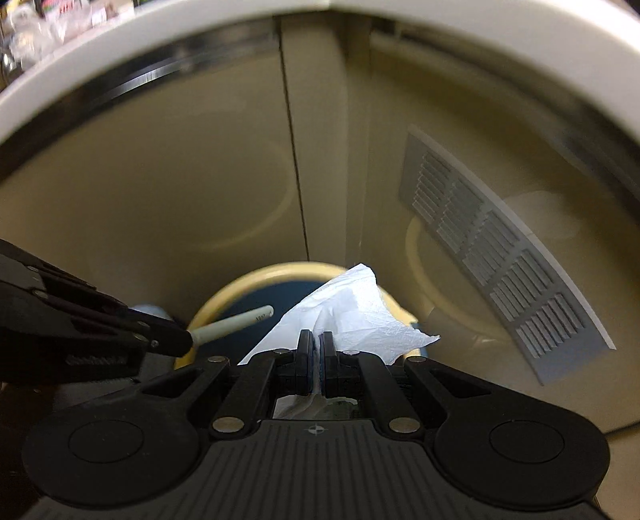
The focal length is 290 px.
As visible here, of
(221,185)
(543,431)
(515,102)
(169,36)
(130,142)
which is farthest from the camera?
(221,185)

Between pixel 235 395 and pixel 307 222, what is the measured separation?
0.392 meters

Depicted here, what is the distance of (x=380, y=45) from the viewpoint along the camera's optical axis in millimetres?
212

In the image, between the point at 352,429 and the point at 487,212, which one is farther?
the point at 487,212

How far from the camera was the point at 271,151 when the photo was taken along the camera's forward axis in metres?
0.331

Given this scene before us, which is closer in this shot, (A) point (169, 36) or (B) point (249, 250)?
(A) point (169, 36)

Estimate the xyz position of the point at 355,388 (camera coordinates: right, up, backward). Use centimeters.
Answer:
(1.2, -4.0, -9.4)

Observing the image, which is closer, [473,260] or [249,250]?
[473,260]

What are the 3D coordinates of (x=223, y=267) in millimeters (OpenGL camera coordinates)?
(-139, 1, -430)

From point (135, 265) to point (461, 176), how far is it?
37.2 centimetres

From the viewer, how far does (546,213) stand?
14.2cm

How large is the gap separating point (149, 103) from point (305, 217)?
27.2 cm

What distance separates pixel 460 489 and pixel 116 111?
31.7cm

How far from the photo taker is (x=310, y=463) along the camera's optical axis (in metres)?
0.046

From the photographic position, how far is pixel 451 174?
21.3 cm

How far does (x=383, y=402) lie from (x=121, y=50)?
0.949ft

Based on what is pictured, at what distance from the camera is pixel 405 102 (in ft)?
0.744

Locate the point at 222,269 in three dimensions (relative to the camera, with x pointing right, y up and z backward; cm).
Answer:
(-14.0, -0.2, -43.1)

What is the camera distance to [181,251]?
36.6cm

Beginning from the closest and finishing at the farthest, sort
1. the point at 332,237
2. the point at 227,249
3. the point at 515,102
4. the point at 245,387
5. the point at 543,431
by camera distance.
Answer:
1. the point at 543,431
2. the point at 245,387
3. the point at 515,102
4. the point at 227,249
5. the point at 332,237

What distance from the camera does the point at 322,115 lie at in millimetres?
317

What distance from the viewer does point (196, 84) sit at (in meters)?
0.227

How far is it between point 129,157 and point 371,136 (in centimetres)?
25.4
